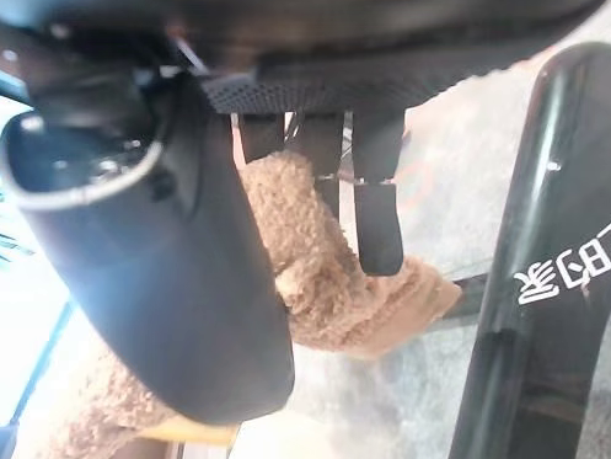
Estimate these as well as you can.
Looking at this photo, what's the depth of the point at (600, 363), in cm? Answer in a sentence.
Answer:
From the lens, the point at (600, 363) is about 20.1 centimeters away.
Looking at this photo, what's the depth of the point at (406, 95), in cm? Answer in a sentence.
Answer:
The distance from the camera to the point at (406, 95) is 7.1 centimeters.
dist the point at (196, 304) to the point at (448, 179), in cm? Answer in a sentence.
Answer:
The vector from the point at (196, 304) to the point at (448, 179) has a length of 33.0 centimeters.
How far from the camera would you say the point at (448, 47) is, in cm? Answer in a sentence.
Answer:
Relative to the camera, the point at (448, 47) sits at a depth of 5.5 centimeters.
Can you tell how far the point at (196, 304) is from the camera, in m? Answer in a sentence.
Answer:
The estimated depth of the point at (196, 304) from the camera is 0.065 meters.
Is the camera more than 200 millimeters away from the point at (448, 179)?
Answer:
Yes
